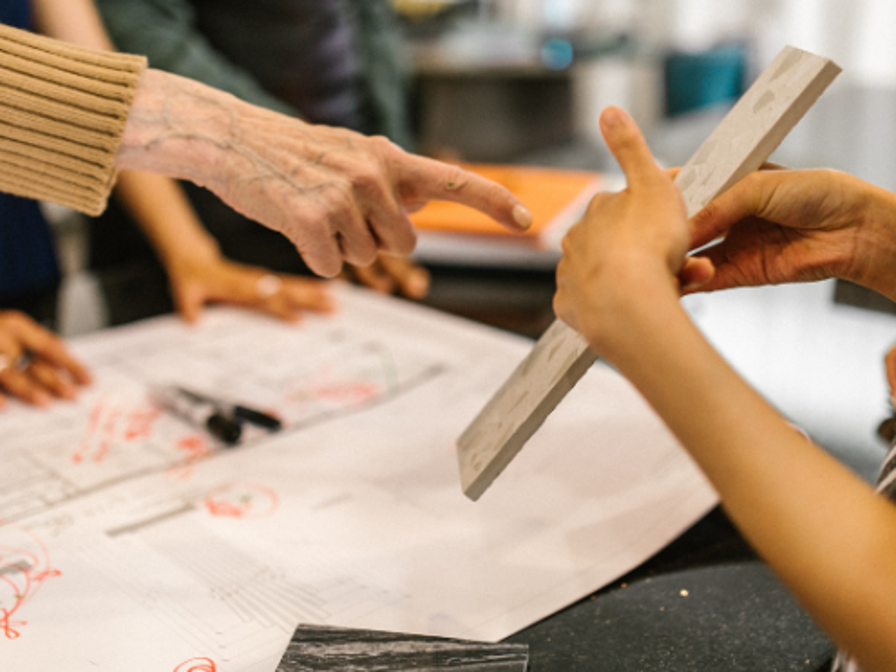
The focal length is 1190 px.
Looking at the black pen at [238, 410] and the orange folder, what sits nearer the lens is the black pen.
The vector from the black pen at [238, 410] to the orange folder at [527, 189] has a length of 0.51 m.
